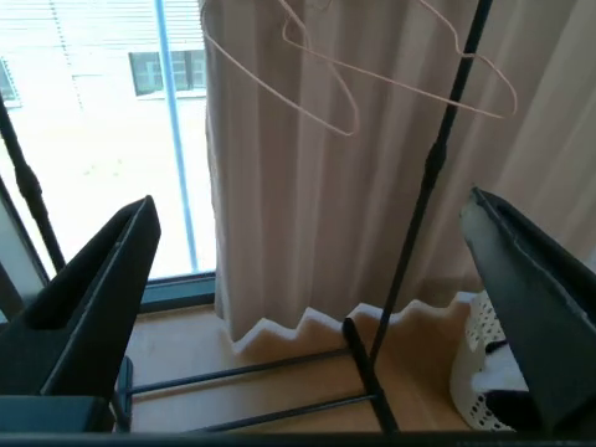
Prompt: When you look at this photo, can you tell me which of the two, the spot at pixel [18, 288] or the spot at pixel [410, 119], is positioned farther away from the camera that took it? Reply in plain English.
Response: The farther one is the spot at pixel [18, 288].

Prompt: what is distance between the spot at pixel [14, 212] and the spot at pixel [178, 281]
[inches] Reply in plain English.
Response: 22.7 inches or so.

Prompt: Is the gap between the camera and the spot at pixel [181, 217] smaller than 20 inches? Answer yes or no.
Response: No.

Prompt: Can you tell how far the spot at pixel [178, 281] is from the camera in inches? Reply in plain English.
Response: It's 59.0 inches away.

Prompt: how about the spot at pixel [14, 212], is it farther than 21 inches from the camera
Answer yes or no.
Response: Yes.

